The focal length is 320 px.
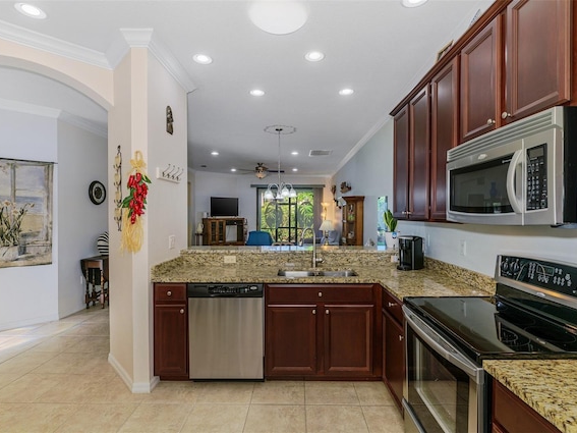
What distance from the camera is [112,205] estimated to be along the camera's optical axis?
2.86 meters

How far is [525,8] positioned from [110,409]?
132 inches

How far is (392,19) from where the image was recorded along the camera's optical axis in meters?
2.22

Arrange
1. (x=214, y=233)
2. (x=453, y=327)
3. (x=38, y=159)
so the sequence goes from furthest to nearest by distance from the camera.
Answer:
1. (x=214, y=233)
2. (x=38, y=159)
3. (x=453, y=327)

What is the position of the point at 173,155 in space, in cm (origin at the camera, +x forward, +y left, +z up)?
(301, 108, 57)

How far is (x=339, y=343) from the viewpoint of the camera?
2.56 meters

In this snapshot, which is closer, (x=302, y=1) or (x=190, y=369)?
(x=302, y=1)

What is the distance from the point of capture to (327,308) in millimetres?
2557

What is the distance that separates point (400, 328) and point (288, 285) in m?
0.91

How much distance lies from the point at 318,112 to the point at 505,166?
123 inches

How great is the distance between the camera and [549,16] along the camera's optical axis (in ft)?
3.84

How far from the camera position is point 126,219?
2508 mm

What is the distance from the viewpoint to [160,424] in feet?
7.06

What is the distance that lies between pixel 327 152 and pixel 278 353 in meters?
4.88

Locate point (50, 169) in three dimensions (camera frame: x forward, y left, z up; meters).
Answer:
(4.20, 3.10, 0.61)

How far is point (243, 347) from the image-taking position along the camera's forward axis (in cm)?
257

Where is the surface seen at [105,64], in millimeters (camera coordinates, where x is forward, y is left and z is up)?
(2770, 1574, 1304)

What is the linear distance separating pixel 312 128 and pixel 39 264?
13.7 ft

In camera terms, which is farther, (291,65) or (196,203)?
(196,203)

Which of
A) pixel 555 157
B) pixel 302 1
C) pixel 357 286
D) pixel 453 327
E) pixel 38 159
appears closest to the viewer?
pixel 555 157

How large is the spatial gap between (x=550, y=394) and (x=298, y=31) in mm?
2477

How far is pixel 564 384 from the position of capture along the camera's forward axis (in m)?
0.94

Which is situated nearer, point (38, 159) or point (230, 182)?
point (38, 159)
